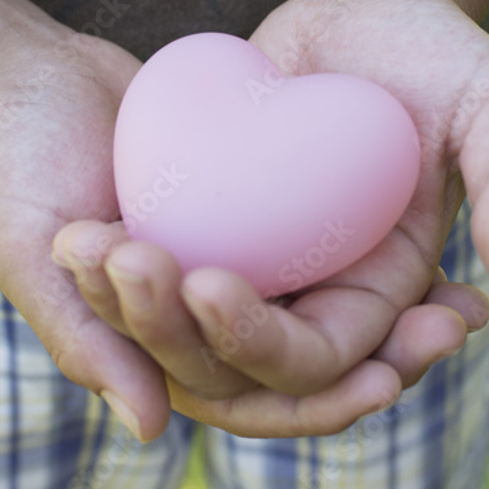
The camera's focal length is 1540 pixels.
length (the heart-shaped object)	2.6 inches
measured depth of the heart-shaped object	13.5 inches
